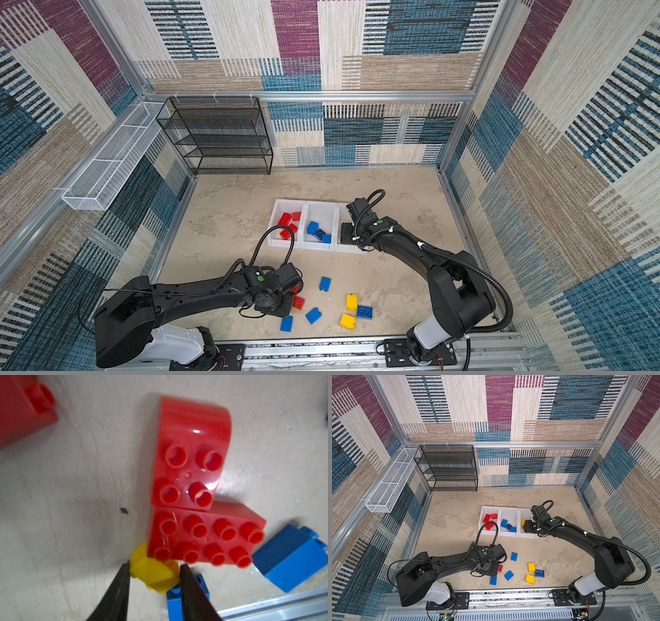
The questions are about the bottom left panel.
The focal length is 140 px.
distance from the surface at (160, 606) to the blue brick at (173, 600) is roughly 3 cm
The range from the camera to the beige table at (52, 502) is 8 cm.
From the viewpoint of this photo, the surface at (142, 603) is 12 cm away.
The estimated depth of the blue brick at (173, 600) from the camera is 10 cm.
The 3D distance between the small yellow brick at (154, 576) and the beige table at (52, 502) comes to 8 cm.
